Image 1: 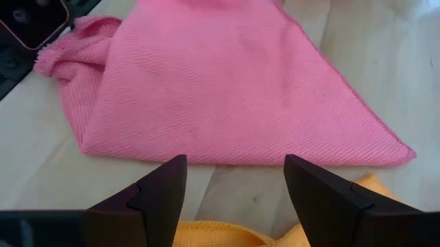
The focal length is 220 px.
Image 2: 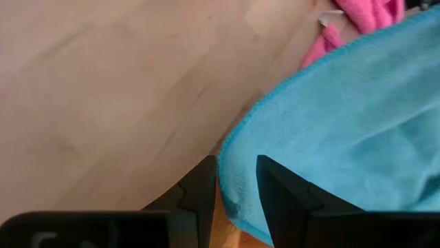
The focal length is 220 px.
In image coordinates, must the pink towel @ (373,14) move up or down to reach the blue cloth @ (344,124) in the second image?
Down

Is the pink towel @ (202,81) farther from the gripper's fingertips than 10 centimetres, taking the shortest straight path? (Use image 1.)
No

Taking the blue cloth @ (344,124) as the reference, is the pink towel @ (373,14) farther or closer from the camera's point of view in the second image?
Farther

